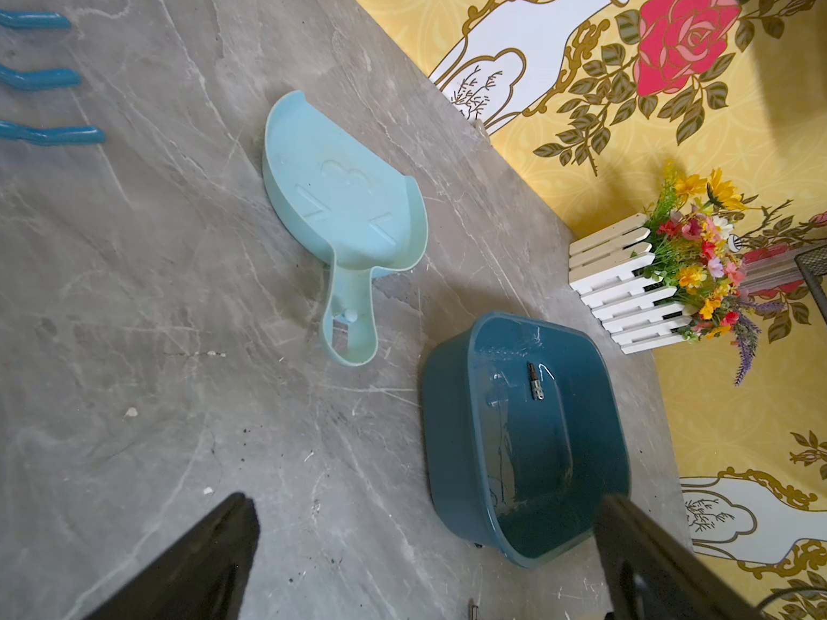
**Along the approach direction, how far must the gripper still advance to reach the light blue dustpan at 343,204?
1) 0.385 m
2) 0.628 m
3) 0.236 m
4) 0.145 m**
3) 0.236 m

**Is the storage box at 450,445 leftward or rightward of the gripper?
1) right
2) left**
1) right

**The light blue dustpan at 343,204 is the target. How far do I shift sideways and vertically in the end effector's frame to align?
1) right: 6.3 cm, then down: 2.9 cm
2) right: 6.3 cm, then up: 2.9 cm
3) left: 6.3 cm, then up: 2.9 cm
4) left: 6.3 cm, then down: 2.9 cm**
3) left: 6.3 cm, then up: 2.9 cm

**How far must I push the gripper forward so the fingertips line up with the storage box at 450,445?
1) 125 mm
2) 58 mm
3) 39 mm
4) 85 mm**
1) 125 mm

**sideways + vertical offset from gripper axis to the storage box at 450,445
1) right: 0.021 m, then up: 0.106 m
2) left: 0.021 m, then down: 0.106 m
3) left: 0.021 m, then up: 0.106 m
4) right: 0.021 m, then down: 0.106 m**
4) right: 0.021 m, then down: 0.106 m

